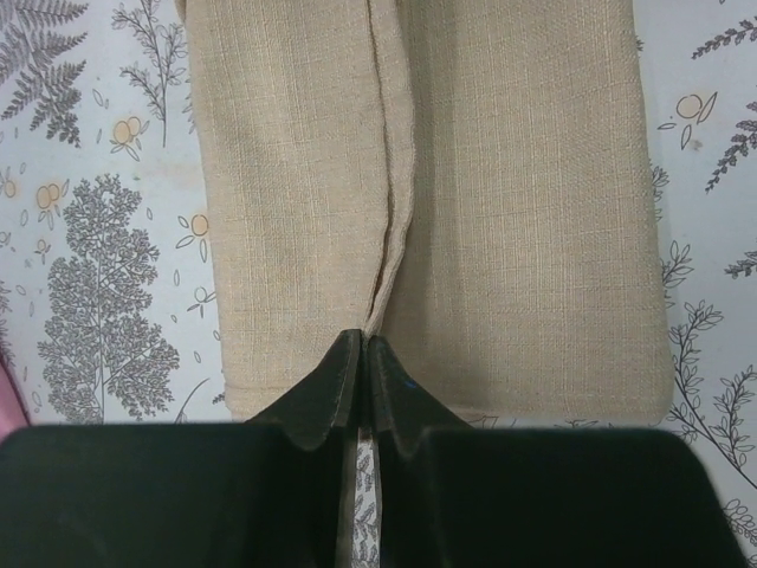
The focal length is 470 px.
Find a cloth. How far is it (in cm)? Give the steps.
Position in the image: (479, 123)
Opposite edges: (208, 210), (652, 210)
Size in pixels = 652 - 208 = 444 px
Physical size ~ 16.1 cm
Depth = focal length * physical size / size in pixels = 470 * 16.1 / 444 = 17.0 cm
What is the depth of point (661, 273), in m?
0.155
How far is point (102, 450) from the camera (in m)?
0.032
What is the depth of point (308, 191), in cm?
17.6
